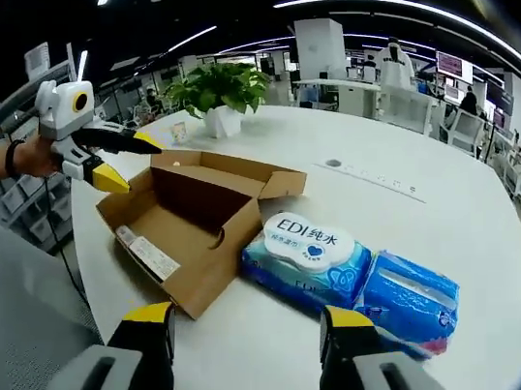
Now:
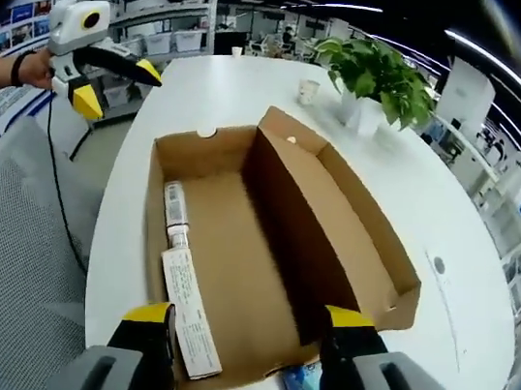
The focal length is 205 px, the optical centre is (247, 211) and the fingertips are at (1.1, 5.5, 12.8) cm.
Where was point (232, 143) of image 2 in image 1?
[142, 186]
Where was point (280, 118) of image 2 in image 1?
[162, 155]
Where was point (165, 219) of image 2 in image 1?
[124, 244]
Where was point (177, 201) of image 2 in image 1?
[127, 233]
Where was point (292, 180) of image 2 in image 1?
[192, 178]
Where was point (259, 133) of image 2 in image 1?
[153, 169]
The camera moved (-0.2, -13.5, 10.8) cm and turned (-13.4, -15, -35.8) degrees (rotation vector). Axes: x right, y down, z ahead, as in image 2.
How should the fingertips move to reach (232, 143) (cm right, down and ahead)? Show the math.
In image 1: (142, 186)
Lens distortion: too large to triangulate
Depth ≈ 29.3 cm
Right of the camera ≈ -2.1 cm
Down from the camera ≈ -10.2 cm
From the fingertips = (right, down, depth) - fingertips = (-2.1, -10.2, 29.3) - (1.1, 5.5, 12.8) = (-3.2, -15.7, 16.5) cm
Is that point where the fingertips would close? no
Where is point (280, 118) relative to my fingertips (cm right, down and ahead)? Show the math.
In image 1: (162, 155)
Lens distortion: too large to triangulate
Depth ≈ 28.9 cm
Right of the camera ≈ 5.1 cm
Down from the camera ≈ -14.4 cm
From the fingertips = (right, down, depth) - fingertips = (5.1, -14.4, 28.9) - (1.1, 5.5, 12.8) = (4.0, -19.9, 16.1) cm
Is that point where the fingertips would close? no
